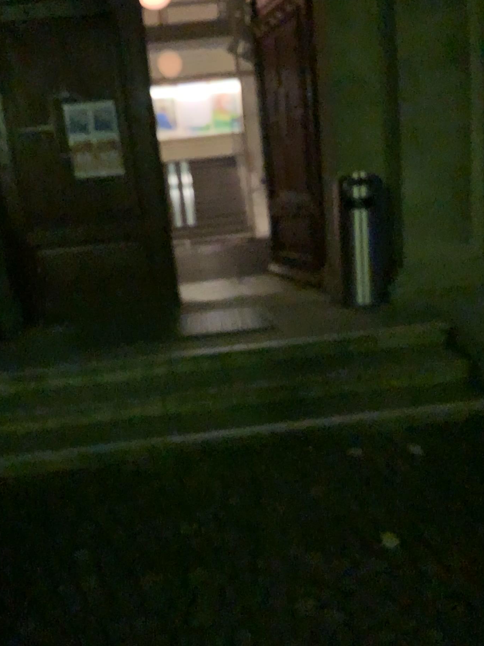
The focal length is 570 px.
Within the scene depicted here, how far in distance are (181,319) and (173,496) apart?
203 centimetres

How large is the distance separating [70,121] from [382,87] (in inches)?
104

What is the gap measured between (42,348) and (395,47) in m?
3.60

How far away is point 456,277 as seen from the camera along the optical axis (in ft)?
15.0

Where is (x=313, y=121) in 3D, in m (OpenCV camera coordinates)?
(0.62, -1.74, 4.93)

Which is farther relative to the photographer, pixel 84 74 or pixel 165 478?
pixel 84 74

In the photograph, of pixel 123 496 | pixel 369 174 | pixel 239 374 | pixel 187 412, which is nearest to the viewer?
pixel 123 496

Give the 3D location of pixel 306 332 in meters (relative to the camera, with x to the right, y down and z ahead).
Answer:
(0.48, 0.07, 4.27)

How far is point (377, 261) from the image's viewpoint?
4.61 m

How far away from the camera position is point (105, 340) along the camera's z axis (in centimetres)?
453

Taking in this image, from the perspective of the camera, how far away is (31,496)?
3019 mm

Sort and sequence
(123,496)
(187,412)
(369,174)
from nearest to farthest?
(123,496) → (187,412) → (369,174)

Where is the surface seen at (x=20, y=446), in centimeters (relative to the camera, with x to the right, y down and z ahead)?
(-133, 74, 344)

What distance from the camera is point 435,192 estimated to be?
4581mm

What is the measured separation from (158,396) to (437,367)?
1829 mm

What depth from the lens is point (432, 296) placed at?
180 inches

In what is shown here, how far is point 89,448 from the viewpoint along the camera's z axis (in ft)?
11.2

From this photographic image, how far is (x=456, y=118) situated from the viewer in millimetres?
4483

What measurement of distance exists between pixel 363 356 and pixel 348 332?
0.99 feet

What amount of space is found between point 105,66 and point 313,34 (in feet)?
5.82

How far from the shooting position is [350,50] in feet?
15.1

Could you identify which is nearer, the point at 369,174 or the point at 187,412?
the point at 187,412
